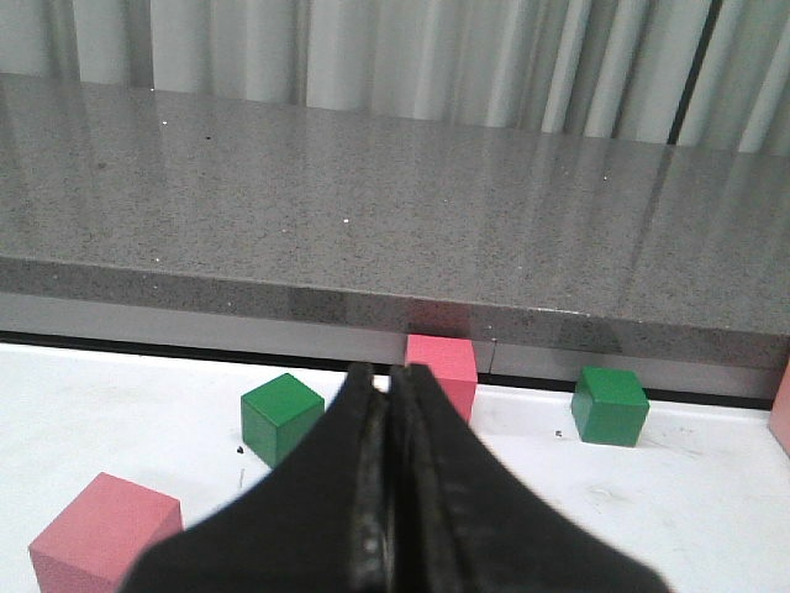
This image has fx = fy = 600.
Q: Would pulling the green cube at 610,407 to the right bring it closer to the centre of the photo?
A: no
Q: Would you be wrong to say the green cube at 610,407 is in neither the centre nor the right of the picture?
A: yes
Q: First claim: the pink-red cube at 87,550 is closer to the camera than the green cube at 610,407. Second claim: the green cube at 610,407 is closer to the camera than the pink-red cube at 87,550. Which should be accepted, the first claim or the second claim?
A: the first claim
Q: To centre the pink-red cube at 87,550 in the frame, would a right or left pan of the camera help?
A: left
